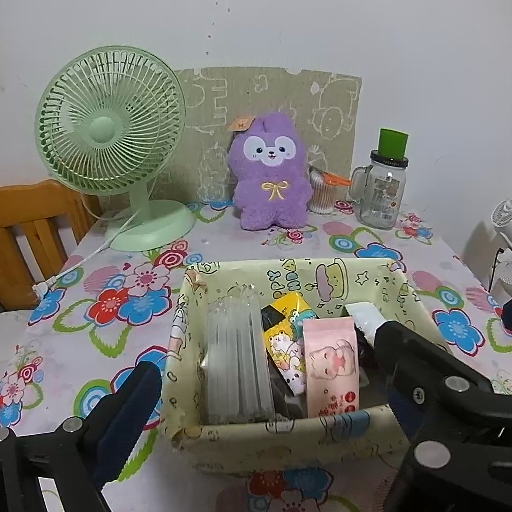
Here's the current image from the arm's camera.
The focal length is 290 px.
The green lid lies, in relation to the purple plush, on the right side of it in the image.
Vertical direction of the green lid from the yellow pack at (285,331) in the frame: up
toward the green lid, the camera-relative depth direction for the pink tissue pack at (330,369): farther
